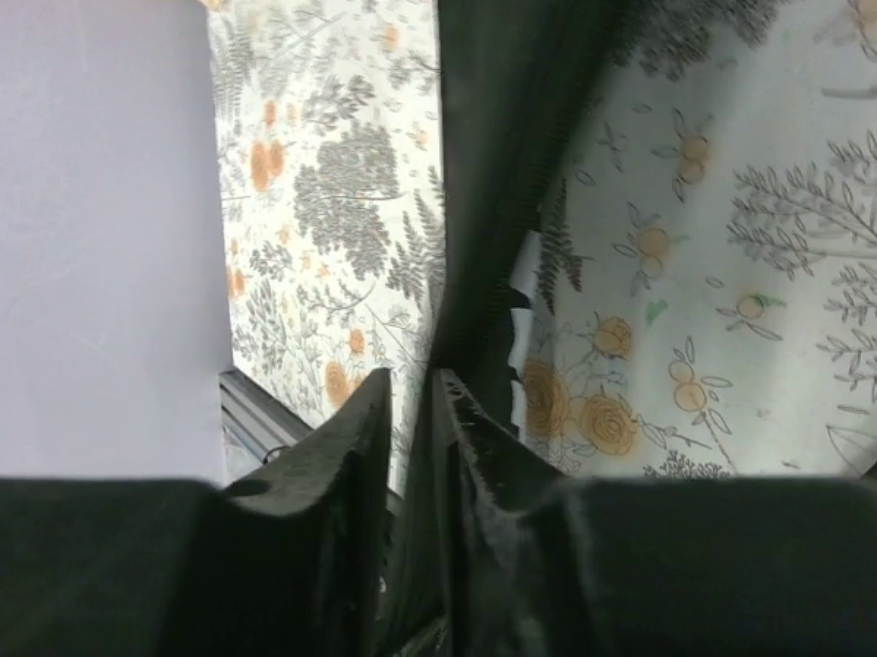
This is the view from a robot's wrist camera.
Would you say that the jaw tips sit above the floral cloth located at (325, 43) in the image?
No
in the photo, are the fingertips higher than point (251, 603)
Yes
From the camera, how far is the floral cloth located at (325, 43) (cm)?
40.0 centimeters
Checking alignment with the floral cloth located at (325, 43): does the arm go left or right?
Left
